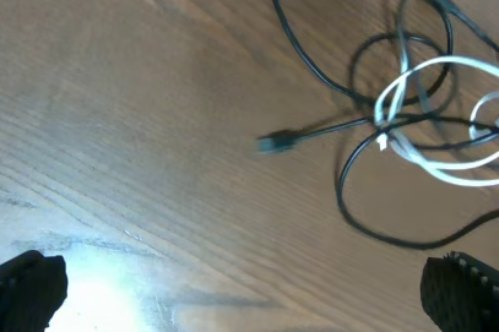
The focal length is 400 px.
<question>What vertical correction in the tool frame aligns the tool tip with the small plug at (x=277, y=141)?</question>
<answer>Down: 8.6 centimeters.</answer>
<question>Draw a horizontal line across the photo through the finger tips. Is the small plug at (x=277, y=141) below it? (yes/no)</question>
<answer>No.</answer>
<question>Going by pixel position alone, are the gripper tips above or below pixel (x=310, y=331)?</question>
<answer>Above.</answer>
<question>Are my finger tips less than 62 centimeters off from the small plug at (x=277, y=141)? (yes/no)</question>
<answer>Yes.</answer>
